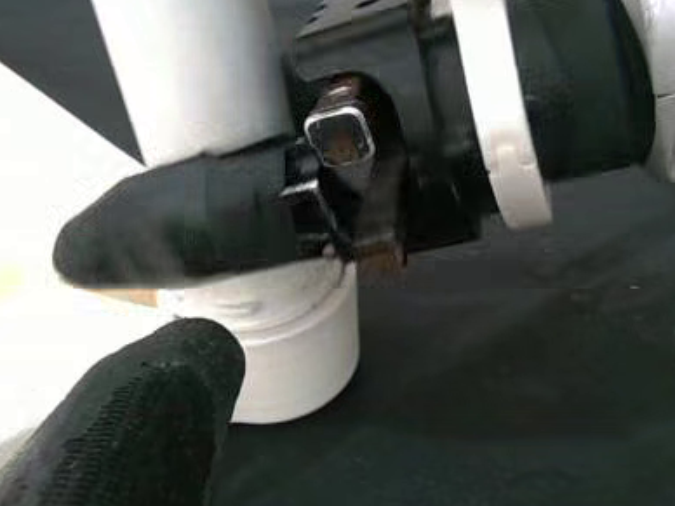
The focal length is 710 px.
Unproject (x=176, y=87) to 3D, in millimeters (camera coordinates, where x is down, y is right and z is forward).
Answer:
(-36, -35, 162)

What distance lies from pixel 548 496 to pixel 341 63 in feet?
0.442

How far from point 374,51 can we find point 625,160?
0.191ft

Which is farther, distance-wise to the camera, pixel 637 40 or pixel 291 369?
pixel 291 369

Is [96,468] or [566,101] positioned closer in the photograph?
[96,468]

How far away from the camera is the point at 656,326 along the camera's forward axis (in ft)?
0.824

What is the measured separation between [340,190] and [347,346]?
86mm

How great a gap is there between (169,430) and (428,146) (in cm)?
9.0

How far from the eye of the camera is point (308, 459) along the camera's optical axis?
218 millimetres

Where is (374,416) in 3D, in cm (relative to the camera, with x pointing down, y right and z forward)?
(5.2, 1.2, 22.9)

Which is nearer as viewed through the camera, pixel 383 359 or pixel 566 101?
pixel 566 101

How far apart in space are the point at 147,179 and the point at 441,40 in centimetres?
7.5

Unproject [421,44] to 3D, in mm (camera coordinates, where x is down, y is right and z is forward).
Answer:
(-43, 18, 148)

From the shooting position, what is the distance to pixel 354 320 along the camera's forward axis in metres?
0.230

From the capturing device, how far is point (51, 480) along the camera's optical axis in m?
0.068

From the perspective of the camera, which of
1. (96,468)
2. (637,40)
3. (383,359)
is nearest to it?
(96,468)

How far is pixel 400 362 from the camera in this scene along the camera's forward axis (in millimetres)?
248

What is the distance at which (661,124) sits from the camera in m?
0.139

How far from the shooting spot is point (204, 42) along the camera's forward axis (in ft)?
0.521

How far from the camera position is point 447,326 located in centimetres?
26.1

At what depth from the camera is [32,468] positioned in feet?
0.228

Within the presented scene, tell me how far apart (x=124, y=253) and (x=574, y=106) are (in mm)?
109

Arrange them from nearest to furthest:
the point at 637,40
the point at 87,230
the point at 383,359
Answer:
the point at 637,40, the point at 87,230, the point at 383,359
